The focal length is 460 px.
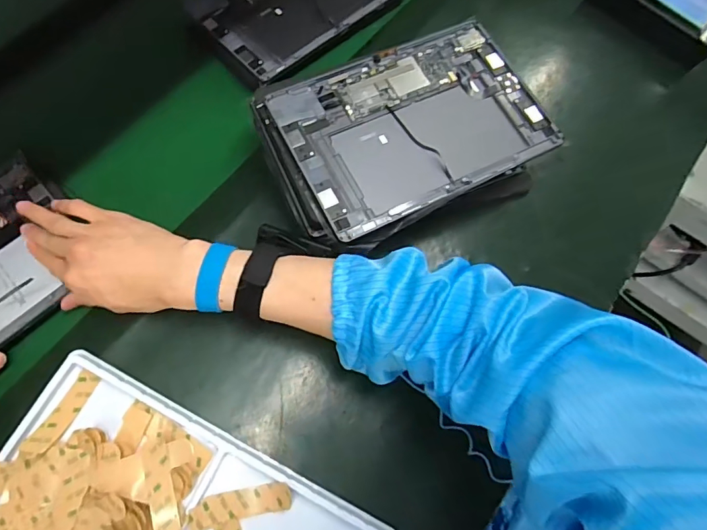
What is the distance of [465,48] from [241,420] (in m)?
0.440

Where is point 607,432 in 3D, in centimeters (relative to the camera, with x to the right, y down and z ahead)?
(12.9, 8.6, 26.3)

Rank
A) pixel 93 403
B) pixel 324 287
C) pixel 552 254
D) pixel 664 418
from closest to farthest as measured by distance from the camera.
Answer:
pixel 664 418 < pixel 324 287 < pixel 93 403 < pixel 552 254

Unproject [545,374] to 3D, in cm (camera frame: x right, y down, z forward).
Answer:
(10.9, 6.3, 28.8)

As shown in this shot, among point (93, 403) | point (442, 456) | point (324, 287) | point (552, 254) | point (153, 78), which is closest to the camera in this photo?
point (324, 287)

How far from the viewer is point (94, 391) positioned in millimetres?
387

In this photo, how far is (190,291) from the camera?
0.349 m

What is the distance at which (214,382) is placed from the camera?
41.4cm

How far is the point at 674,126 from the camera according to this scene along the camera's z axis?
63.1 cm

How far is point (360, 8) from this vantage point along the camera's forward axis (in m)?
0.564

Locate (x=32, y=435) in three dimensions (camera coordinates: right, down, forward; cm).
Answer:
(-26.7, 14.1, 36.0)

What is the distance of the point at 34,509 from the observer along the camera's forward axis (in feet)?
1.149

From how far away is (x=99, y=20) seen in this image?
1.975ft

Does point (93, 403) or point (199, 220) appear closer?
point (93, 403)

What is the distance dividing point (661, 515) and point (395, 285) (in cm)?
18.4

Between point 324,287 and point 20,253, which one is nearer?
point 324,287

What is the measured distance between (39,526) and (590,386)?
40.2 cm

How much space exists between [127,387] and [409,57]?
1.402 feet

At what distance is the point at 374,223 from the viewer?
418mm

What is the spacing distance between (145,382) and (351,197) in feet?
0.825

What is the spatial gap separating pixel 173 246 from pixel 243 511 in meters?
0.226

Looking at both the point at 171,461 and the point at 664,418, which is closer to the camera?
the point at 664,418

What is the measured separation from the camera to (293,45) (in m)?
0.533
